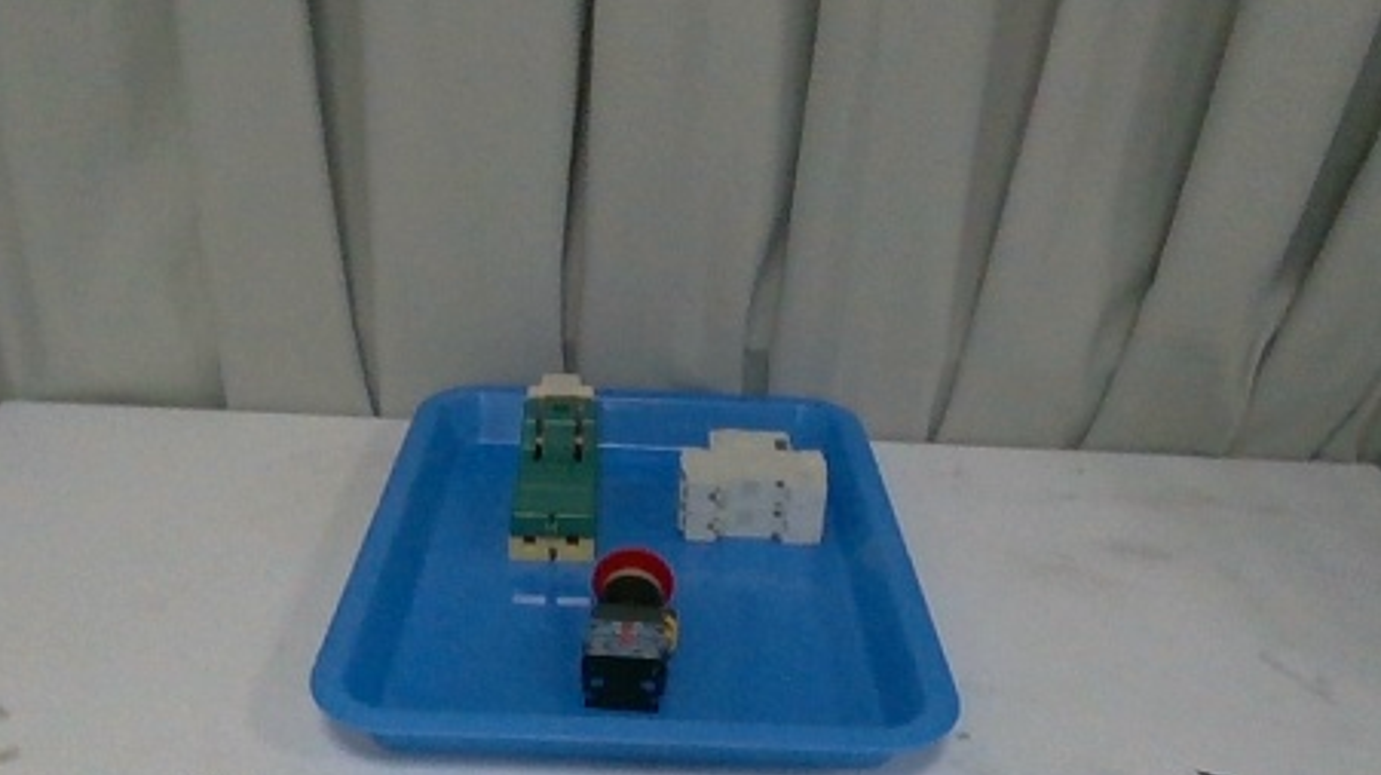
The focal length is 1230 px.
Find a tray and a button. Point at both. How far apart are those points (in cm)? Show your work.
Tray: pixel (430, 678), depth ≈ 53.6 cm
Button: pixel (626, 632), depth ≈ 51.2 cm
Gap across the image ≈ 8.8 cm
Depth gap = 53.6 - 51.2 = 2.4 cm
Total distance = sqrt(gap across the image^2 + depth gap^2) = sqrt(8.8^2 + 2.4^2) = 9.1 cm
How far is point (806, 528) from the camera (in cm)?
63.3
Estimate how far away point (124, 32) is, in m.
0.621
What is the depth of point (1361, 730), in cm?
52.9
